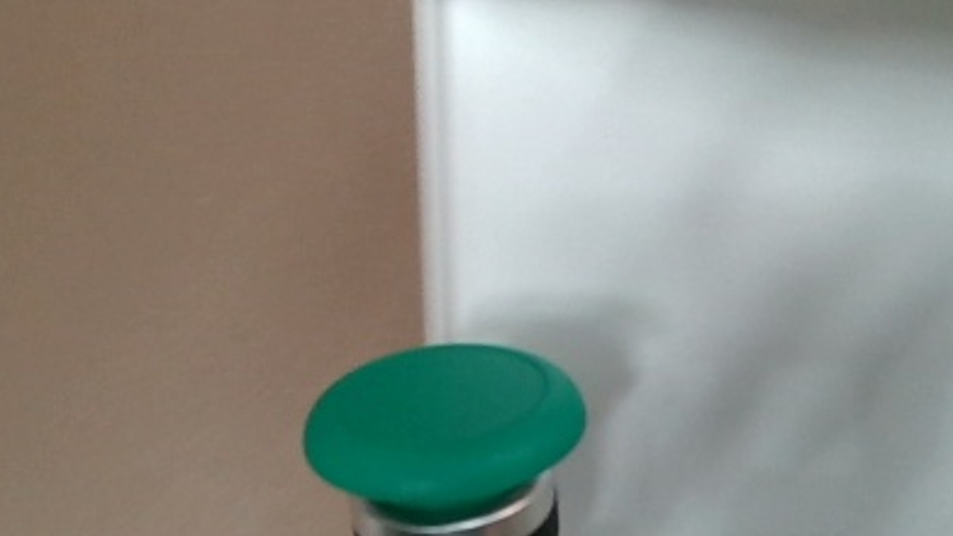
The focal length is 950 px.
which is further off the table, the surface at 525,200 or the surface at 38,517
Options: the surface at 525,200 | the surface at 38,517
the surface at 525,200

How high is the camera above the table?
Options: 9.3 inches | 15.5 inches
9.3 inches

